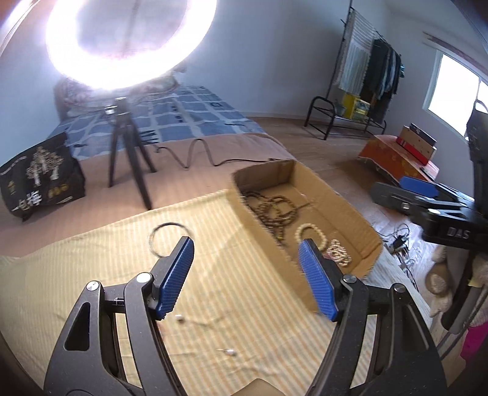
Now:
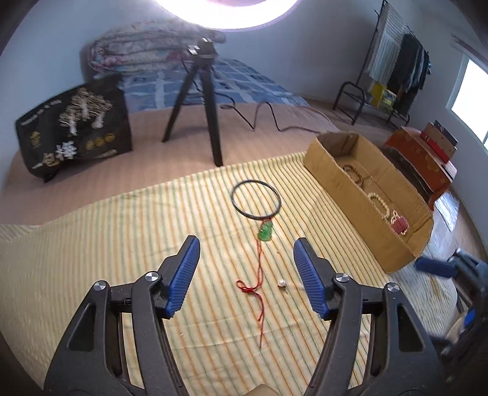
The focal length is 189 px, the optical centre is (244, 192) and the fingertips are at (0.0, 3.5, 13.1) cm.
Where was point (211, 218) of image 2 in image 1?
[131, 259]
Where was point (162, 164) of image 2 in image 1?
[103, 209]
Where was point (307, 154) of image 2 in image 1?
[229, 192]
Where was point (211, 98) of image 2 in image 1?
[134, 149]
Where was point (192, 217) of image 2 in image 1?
[118, 257]
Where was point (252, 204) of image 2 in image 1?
[165, 246]
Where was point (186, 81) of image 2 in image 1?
[114, 134]
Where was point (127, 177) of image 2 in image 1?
[78, 220]
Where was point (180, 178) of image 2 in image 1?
[112, 223]
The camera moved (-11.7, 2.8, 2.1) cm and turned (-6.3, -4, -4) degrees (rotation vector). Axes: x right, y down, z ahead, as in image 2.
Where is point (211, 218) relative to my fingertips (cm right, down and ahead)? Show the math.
Match in image 1: (131, 259)
Lens distortion: too large to triangulate
Depth by eye ≈ 23.0 cm
Right of the camera ≈ -4.1 cm
Down from the camera ≈ 3.3 cm
From the fingertips = (right, down, depth) − fingertips = (-4.1, 3.3, 23.0) − (0.0, 3.5, 13.1) = (-4.1, -0.2, 9.9) cm
Is that point where the fingertips would close? no
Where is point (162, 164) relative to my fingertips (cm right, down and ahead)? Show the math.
Match in image 1: (103, 209)
Lens distortion: too large to triangulate
Depth by eye ≈ 28.5 cm
Right of the camera ≈ -13.4 cm
Down from the camera ≈ -4.5 cm
From the fingertips = (right, down, depth) − fingertips = (-13.4, -4.5, 28.5) − (0.0, 3.5, 13.1) = (-13.4, -8.0, 15.4) cm
Is that point where the fingertips would close? no
